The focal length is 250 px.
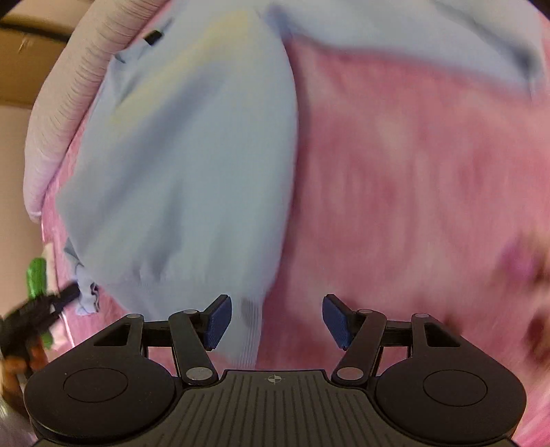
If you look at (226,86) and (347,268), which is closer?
(347,268)

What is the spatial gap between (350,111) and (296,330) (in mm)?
164

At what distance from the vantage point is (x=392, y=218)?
14.9 centimetres

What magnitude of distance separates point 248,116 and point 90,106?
0.623 meters

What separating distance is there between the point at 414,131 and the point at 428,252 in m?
0.079

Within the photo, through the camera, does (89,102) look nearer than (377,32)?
No

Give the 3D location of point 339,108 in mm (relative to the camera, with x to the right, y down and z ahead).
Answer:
(49, -95, 167)

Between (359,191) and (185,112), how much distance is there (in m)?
0.167

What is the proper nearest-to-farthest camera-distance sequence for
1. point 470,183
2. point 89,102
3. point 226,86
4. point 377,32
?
point 470,183, point 377,32, point 226,86, point 89,102

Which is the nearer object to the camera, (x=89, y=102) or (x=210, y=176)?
(x=210, y=176)

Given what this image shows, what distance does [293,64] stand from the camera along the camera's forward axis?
7.11 inches

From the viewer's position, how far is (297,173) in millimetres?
183

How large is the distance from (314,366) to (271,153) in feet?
0.517

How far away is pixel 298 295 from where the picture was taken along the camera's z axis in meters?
0.180

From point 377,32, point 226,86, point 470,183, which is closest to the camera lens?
point 470,183

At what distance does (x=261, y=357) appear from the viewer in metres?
0.180

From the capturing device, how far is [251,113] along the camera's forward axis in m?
0.178

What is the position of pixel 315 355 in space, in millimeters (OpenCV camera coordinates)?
(31, 85, 173)

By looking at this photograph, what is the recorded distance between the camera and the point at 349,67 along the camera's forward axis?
163 mm

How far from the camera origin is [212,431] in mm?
41

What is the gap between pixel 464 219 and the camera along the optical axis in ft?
0.408

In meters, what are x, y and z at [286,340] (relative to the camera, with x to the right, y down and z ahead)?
(0.010, 0.076, 0.183)

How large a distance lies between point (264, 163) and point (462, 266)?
0.146 m
